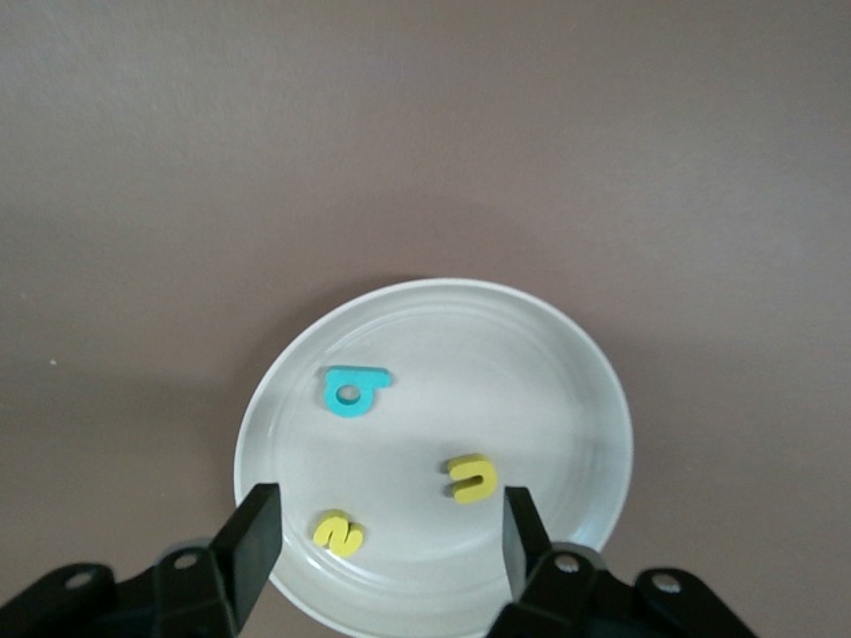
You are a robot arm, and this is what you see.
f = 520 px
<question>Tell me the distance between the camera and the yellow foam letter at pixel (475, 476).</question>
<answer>28.0cm.</answer>
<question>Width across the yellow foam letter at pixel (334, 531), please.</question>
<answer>2.5cm.</answer>
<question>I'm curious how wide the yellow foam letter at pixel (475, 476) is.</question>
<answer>2.2cm.</answer>
